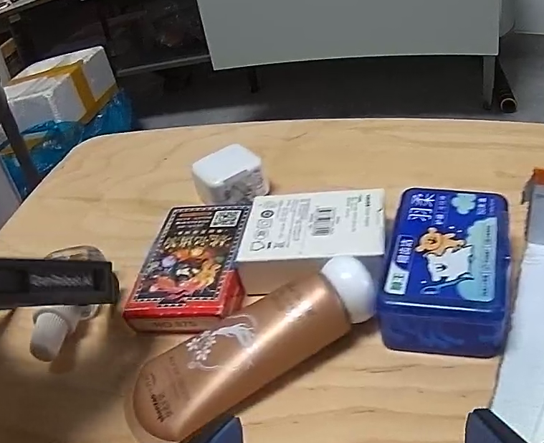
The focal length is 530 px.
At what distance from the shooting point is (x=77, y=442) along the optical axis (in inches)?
9.30

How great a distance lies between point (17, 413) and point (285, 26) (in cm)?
95.0

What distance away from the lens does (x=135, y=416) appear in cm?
23.8

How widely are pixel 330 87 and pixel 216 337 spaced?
3.988 feet

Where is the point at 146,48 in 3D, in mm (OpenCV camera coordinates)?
(-337, -456, 1332)

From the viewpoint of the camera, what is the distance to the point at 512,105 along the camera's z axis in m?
1.149

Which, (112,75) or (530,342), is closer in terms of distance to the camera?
(530,342)

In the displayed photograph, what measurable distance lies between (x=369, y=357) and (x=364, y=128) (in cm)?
22.1

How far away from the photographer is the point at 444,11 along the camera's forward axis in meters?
0.955

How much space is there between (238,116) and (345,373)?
1.171 m

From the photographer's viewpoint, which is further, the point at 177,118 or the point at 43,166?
the point at 177,118

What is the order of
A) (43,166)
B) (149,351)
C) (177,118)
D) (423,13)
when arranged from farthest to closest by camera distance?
(177,118) → (43,166) → (423,13) → (149,351)

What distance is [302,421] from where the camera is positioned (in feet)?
0.730

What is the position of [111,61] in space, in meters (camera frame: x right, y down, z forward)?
(-0.422, -0.419, 1.305)

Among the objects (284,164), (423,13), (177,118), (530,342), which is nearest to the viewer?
(530,342)

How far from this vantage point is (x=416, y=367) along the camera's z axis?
0.231m

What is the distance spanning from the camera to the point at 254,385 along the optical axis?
0.757 feet

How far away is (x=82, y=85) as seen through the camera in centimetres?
117.6

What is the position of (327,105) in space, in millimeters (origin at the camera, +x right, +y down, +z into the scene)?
(131, -289, 1303)

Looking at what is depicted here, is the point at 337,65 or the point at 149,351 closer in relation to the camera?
the point at 149,351

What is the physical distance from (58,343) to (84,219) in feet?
0.489

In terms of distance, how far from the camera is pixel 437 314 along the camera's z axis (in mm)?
220
